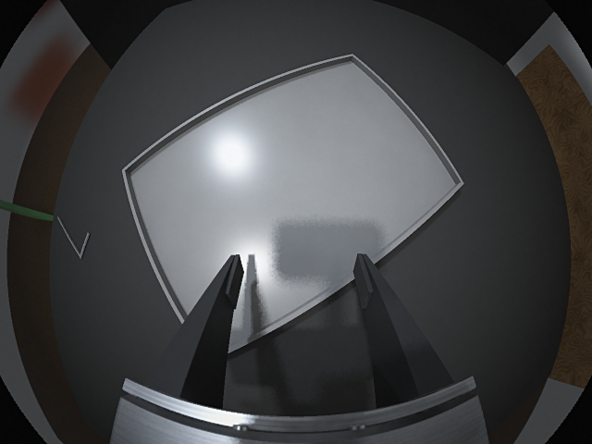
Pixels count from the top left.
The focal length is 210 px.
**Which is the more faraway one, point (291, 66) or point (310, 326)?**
point (291, 66)

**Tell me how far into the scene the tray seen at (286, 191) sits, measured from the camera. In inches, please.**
5.5

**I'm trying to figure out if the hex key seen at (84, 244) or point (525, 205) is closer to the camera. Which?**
hex key seen at (84, 244)

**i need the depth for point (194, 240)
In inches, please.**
5.2

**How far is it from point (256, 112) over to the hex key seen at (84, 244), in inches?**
8.2

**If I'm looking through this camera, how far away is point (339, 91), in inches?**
6.3

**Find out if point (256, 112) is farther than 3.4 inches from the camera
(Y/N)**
Y

